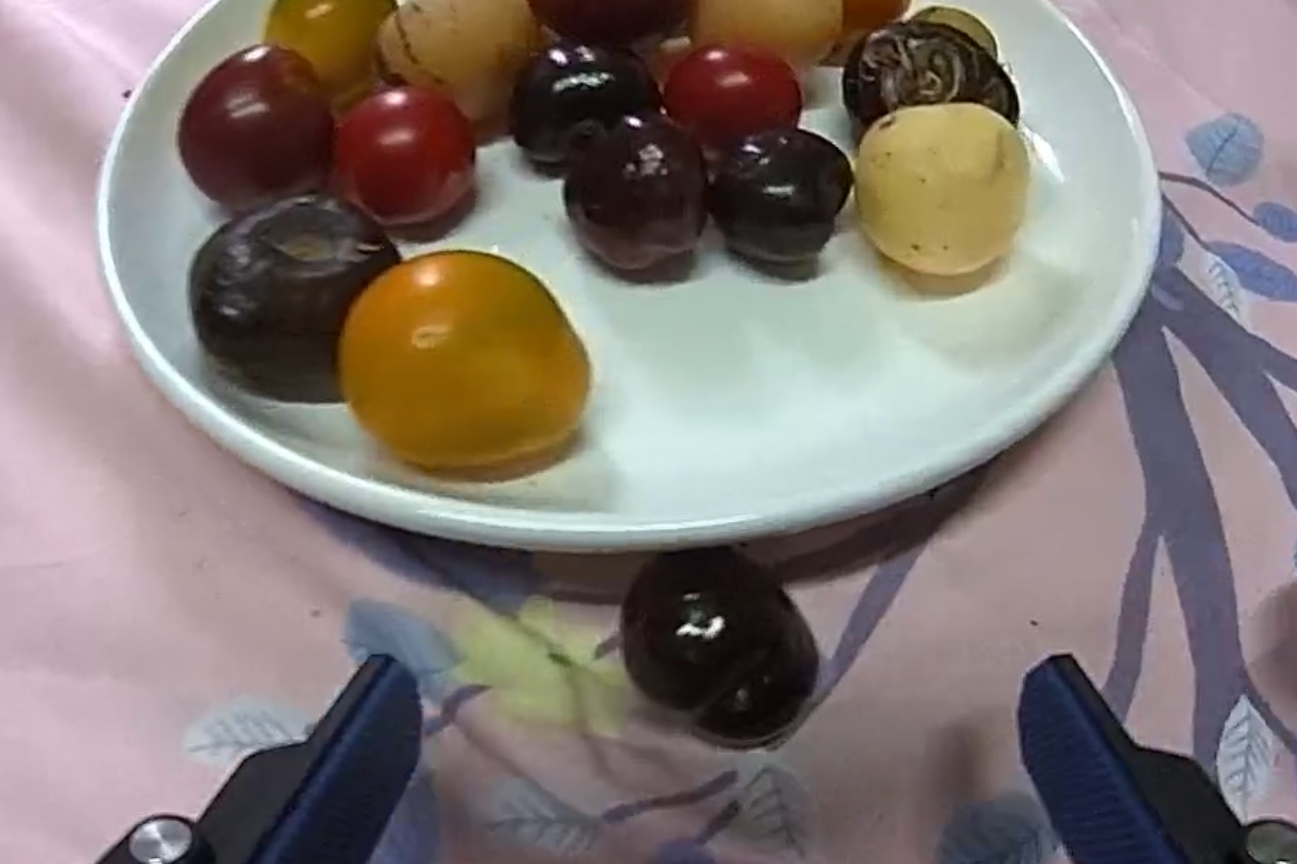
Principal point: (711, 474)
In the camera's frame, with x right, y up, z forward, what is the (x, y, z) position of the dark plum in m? 0.000, -0.032, 0.124
